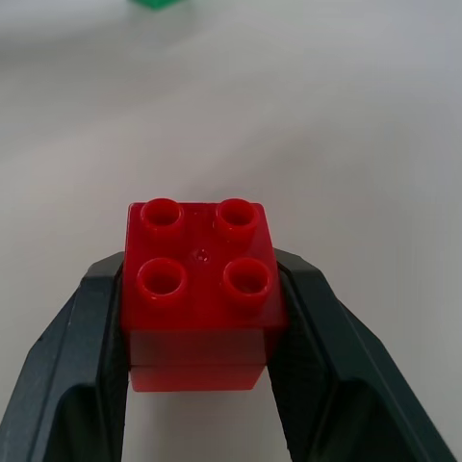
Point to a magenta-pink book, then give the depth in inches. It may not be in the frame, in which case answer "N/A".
N/A

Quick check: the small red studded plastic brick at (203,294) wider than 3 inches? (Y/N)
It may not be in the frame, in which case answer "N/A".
N

